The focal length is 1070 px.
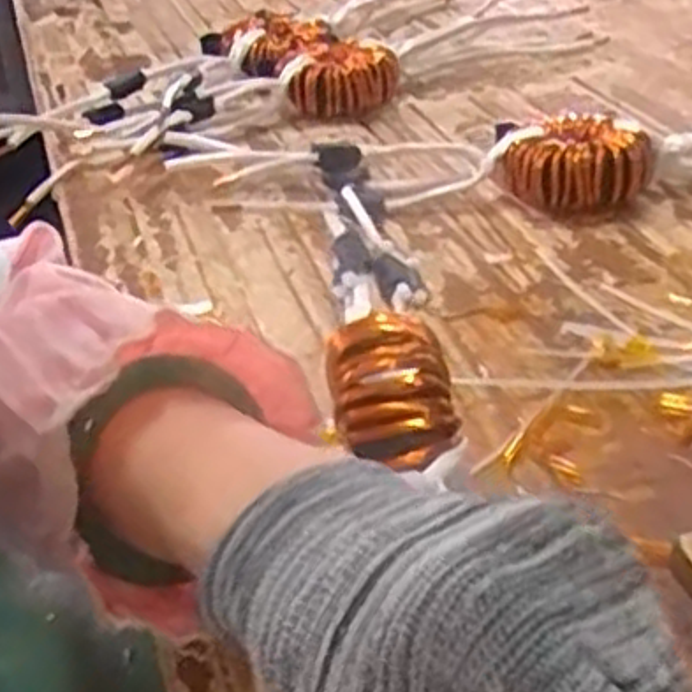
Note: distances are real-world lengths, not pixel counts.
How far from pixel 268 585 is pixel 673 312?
36.4 cm

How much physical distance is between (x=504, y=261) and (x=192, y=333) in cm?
32.1

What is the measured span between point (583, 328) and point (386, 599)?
1.160ft

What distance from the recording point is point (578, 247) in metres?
0.607

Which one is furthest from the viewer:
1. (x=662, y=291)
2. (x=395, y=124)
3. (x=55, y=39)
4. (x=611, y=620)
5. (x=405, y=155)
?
(x=55, y=39)

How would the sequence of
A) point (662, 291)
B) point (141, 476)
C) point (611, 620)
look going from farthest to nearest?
1. point (662, 291)
2. point (141, 476)
3. point (611, 620)

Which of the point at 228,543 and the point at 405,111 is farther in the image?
the point at 405,111

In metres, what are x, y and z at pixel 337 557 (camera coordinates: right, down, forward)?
(-0.002, 0.043, 0.218)

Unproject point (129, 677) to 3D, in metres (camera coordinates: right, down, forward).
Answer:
(-0.252, 0.385, 1.250)

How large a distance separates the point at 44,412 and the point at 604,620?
0.187 meters

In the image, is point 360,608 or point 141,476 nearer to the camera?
point 360,608

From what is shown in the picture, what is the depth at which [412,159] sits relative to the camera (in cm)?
72.1

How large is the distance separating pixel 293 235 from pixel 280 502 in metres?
0.415

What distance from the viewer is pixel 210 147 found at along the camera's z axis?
700 mm

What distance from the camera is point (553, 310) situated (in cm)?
55.4

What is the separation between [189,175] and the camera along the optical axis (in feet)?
2.374

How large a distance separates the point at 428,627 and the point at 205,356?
15.4 centimetres

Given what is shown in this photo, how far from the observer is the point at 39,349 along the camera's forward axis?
327 mm

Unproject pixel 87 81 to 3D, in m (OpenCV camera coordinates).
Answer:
(-0.225, -0.229, 0.932)

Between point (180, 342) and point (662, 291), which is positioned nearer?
point (180, 342)

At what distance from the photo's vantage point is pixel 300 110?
796 mm

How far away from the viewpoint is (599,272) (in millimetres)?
580

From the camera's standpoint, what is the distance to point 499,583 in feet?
0.617
